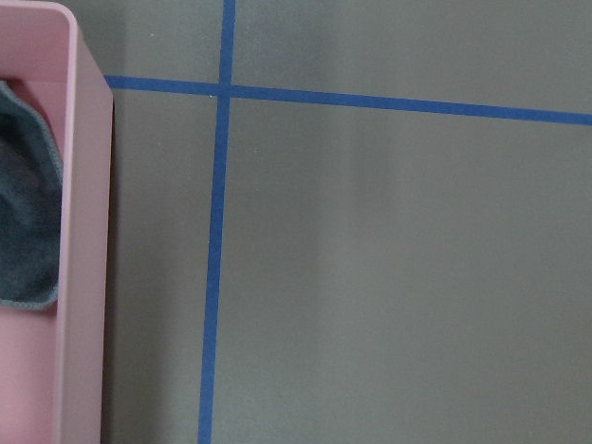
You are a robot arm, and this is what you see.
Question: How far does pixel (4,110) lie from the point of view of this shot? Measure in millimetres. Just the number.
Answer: 330

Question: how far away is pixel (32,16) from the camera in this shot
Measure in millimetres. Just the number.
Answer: 256

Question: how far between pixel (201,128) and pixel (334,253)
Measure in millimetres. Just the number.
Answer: 149

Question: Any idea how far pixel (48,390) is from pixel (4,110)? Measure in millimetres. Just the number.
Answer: 214

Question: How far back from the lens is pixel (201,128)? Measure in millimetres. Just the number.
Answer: 356

